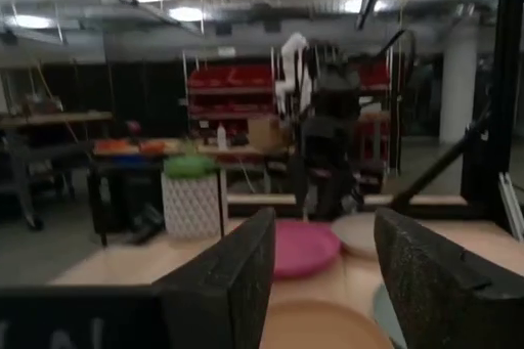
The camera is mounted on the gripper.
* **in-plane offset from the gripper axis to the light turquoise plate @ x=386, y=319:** 4in to the right, 10in down
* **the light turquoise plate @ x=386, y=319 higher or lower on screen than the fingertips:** lower
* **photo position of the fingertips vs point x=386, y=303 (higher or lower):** higher
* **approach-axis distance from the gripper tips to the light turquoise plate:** 9in
